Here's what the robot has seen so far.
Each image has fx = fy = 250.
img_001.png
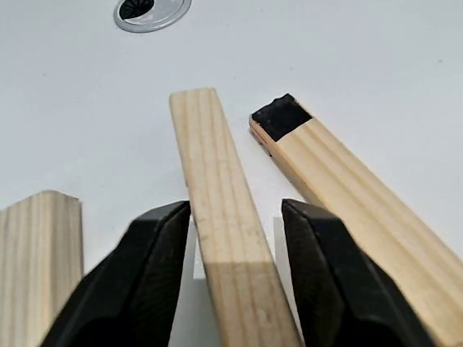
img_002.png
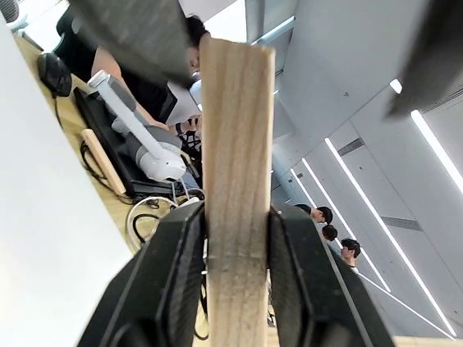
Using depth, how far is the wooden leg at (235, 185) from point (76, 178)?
About 37.6 cm.
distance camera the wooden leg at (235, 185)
About 8.9 cm.
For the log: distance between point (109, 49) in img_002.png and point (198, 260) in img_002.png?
About 7.2 cm.
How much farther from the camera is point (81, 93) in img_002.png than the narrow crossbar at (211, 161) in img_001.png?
46.2 cm.
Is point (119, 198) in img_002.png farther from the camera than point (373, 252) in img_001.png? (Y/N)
Y.
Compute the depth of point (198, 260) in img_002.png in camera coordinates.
About 8.5 cm.
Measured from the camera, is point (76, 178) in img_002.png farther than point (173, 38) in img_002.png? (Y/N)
Y.
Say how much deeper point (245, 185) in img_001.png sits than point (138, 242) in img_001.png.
About 2.3 cm.
